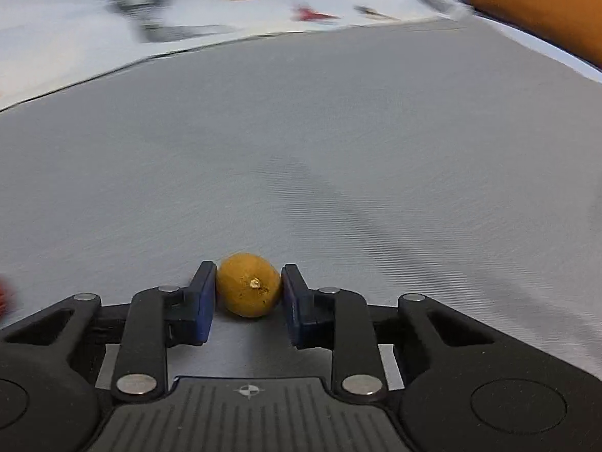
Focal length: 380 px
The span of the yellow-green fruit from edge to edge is 2.2 centimeters.
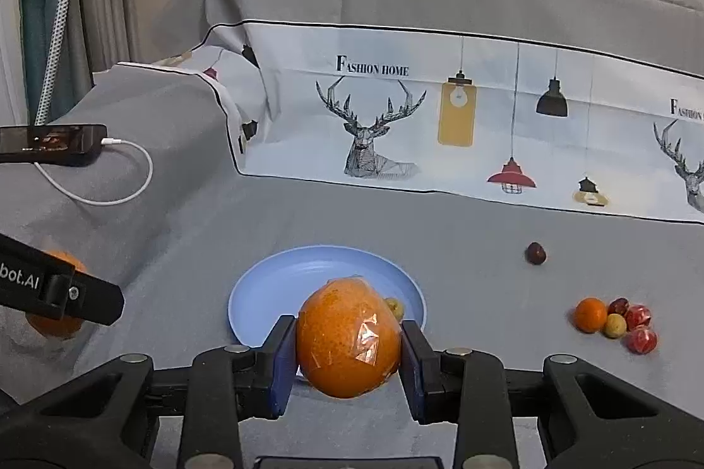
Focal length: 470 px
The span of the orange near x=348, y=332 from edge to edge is 3.0 centimeters.
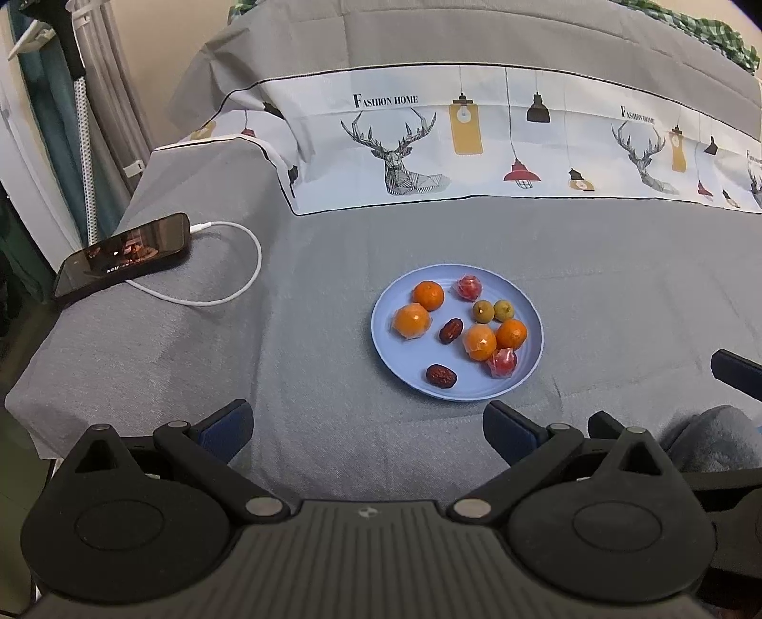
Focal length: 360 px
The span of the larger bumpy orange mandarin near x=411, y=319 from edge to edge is 4.0 centimeters.
